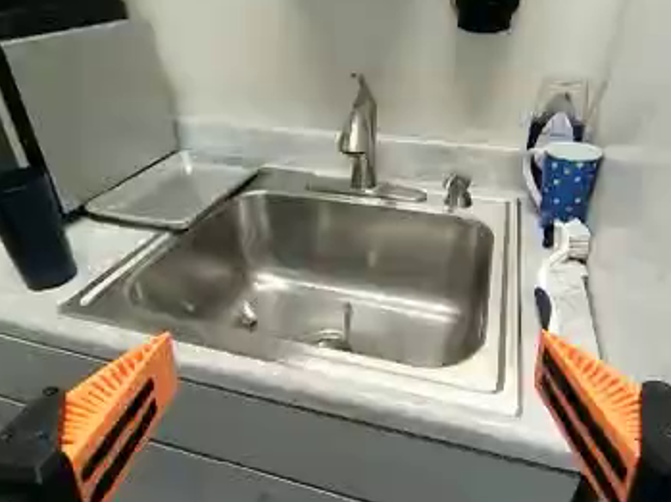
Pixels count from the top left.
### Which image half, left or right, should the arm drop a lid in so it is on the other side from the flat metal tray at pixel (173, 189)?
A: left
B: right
B

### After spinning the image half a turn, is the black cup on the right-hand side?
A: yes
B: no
A

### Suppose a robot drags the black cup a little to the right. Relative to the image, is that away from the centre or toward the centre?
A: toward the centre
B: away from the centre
A

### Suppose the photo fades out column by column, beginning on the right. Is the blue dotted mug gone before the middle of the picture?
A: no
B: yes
B

